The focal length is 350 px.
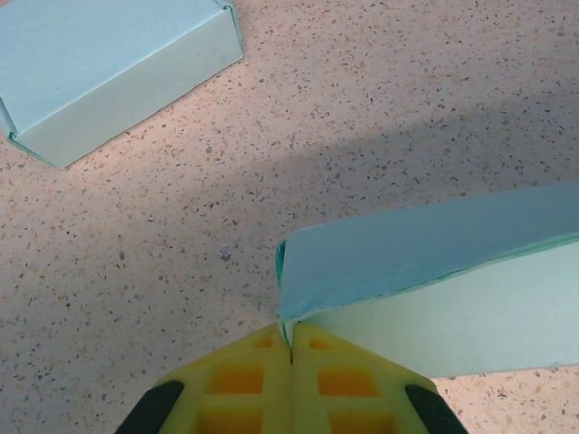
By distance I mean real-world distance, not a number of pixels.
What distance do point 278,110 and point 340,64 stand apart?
0.056 m

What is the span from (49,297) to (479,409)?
0.245m

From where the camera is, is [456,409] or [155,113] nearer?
[456,409]

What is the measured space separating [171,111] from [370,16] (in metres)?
0.160

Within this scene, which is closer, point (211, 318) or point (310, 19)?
point (211, 318)

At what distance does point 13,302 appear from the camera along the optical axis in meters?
0.210

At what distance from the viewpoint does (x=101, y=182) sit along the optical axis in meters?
0.231

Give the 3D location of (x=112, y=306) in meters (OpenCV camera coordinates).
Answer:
(-0.103, 0.052, 0.204)

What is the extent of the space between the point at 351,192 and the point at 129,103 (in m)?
0.152

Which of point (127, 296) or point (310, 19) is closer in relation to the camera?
point (127, 296)

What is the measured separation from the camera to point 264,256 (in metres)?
0.206

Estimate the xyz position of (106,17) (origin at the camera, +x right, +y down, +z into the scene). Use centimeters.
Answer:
(-11.5, -12.5, 21.9)

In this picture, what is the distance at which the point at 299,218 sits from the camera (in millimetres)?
211

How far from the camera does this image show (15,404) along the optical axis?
0.627ft

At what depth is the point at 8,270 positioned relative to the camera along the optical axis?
216 mm

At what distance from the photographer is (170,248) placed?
21.2 cm

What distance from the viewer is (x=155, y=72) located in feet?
0.715

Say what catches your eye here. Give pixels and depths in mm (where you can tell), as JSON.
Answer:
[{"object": "paper box", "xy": [434, 253]}, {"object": "tabletop", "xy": [407, 72], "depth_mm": 238}]
